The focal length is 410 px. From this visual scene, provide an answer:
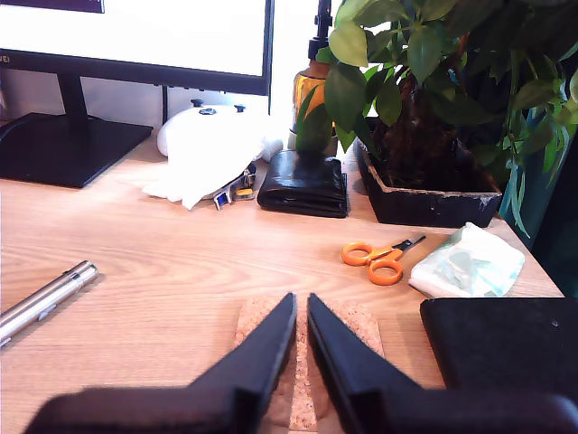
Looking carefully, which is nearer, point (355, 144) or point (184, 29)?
point (184, 29)

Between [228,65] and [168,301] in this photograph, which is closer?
[168,301]

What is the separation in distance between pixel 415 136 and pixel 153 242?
0.293 m

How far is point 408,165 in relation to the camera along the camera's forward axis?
46.7cm

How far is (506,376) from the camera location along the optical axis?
0.778 ft

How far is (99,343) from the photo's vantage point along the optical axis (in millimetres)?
271

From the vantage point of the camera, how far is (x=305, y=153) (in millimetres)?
500

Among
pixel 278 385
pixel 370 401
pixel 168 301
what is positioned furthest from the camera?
pixel 168 301

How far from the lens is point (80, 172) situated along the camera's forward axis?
0.457m

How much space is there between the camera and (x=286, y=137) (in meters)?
0.533

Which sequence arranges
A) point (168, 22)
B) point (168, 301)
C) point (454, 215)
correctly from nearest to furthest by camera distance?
point (168, 301), point (168, 22), point (454, 215)

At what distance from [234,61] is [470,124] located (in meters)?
0.229

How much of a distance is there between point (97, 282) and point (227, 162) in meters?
0.179

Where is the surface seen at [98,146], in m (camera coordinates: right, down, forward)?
(-0.244, -0.087, 0.516)

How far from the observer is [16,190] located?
0.426 m

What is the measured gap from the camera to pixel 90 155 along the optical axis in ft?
1.621

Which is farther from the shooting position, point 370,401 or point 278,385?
point 278,385

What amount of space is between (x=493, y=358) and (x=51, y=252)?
34.1cm

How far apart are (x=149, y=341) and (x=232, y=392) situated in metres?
0.243

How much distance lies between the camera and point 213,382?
0.261 ft

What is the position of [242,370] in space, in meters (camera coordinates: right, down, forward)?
(-0.011, 0.032, 0.085)

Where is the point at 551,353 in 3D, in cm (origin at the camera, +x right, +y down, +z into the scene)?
(15.7, 8.4, 25.3)

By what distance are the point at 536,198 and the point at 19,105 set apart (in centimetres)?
71.3
